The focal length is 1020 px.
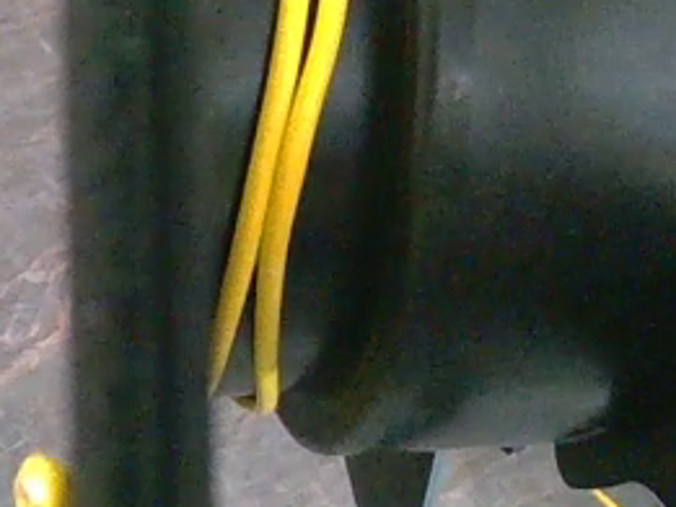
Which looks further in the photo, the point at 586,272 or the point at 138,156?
the point at 586,272

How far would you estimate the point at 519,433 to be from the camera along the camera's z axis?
0.119m

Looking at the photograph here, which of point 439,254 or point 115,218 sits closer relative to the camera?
point 115,218

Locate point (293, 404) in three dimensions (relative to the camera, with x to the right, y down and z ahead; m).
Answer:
(-0.006, 0.018, 0.123)

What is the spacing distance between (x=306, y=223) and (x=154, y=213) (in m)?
0.061

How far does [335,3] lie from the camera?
9.3cm

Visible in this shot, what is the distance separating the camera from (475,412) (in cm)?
11.3

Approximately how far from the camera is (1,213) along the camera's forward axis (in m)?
0.529

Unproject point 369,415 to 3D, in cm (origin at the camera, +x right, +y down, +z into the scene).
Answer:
(0.3, 1.7, 11.2)

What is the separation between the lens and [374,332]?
10.6 centimetres

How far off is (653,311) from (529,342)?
13mm

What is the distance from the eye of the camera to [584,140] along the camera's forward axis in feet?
0.323

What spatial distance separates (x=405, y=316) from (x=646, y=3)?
0.037 m

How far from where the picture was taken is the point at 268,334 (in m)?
0.105

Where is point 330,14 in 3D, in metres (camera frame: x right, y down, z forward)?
(-0.001, -0.022, 0.093)

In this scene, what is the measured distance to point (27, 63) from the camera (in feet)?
1.896

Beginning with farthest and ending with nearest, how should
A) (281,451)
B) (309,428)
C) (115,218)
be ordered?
(281,451), (309,428), (115,218)

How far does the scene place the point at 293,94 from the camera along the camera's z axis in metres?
0.094

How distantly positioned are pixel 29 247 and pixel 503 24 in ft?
1.527

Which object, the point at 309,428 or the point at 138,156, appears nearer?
the point at 138,156

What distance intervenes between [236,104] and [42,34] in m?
0.539

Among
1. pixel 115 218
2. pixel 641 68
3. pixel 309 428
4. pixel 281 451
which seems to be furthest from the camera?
pixel 281 451
